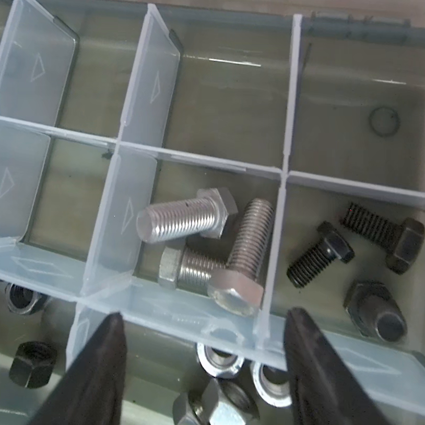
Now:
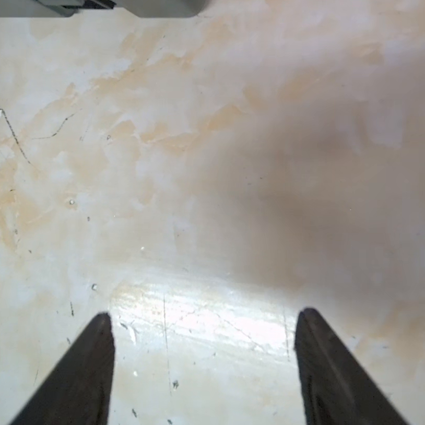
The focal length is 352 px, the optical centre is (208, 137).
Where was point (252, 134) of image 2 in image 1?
out of view
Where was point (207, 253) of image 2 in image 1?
out of view
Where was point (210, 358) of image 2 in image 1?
out of view
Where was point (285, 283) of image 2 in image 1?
out of view
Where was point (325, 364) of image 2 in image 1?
on the gripper
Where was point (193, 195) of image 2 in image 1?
out of view
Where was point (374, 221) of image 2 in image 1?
out of view
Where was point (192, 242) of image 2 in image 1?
out of view
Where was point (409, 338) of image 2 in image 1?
out of view
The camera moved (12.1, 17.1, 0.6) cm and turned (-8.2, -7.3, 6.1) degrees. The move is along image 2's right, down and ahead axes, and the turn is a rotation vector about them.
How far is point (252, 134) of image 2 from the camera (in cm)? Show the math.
In image 1: out of view, so can't triangulate
Estimated depth ≈ 14.8 cm
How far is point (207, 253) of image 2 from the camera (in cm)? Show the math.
In image 1: out of view, so can't triangulate
Estimated depth ≈ 15.3 cm
